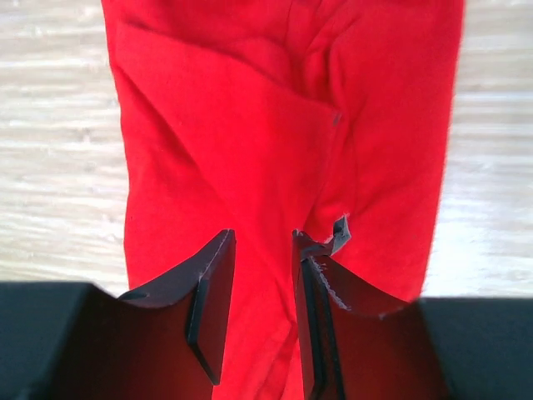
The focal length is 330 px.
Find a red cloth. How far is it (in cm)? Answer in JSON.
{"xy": [278, 117], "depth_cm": 19.8}
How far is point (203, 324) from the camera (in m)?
0.08
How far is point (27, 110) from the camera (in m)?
0.26
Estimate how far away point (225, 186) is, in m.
0.21
